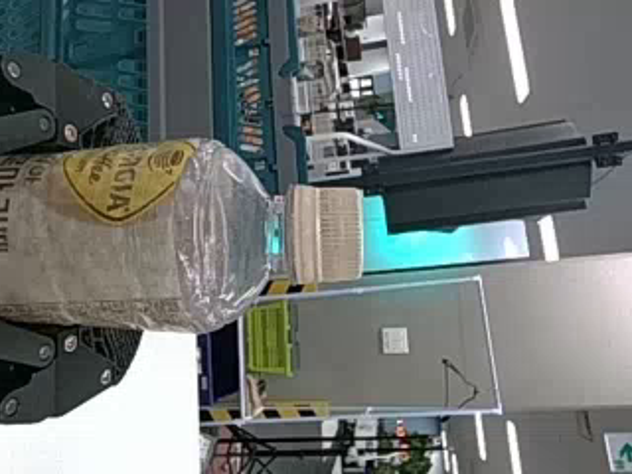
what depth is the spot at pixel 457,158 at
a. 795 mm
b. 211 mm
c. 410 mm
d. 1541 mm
d.
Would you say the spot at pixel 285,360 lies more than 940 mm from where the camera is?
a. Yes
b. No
a.
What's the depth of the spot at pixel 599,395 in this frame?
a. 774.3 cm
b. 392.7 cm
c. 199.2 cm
c.
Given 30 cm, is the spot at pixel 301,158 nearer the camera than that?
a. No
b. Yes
a.
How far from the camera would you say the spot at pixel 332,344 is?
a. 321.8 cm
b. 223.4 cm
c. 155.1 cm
b.
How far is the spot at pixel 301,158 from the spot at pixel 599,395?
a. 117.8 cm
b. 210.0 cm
b.
